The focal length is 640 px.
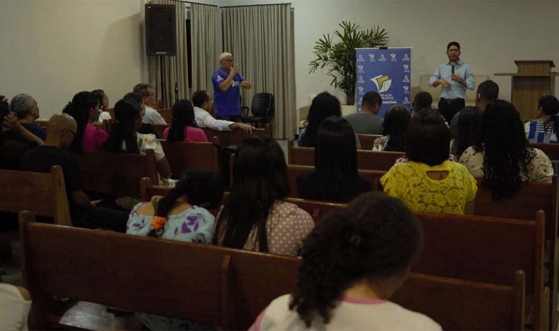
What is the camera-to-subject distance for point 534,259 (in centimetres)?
250

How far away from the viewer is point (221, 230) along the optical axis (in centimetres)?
232

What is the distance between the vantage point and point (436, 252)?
8.63 ft

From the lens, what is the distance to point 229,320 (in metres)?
2.13

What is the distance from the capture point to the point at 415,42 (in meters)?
10.3

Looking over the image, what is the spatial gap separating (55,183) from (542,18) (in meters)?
8.41

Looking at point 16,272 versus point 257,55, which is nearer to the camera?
point 16,272

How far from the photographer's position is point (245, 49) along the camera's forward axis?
11.0 m

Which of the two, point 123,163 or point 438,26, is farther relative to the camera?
point 438,26

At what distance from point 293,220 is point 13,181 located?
6.09 ft

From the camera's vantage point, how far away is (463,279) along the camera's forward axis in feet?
8.46

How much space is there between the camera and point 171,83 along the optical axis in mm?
9789

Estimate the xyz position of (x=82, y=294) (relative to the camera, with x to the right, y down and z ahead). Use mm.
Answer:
(-744, 486, 2430)

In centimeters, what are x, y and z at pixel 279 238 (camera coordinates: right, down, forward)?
(0, 25, 222)

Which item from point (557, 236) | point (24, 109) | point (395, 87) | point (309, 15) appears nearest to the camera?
point (557, 236)

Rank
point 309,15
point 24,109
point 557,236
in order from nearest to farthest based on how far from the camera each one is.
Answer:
point 557,236 → point 24,109 → point 309,15

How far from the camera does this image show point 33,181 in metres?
3.35

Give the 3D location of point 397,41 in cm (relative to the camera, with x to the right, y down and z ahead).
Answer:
(189, -199, 1034)

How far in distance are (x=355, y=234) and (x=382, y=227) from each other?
0.18 ft

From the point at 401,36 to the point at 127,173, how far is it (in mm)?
7126

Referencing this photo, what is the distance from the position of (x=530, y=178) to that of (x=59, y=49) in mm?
6434

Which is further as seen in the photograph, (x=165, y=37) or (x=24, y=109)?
(x=165, y=37)

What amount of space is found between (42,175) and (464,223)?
82.9 inches
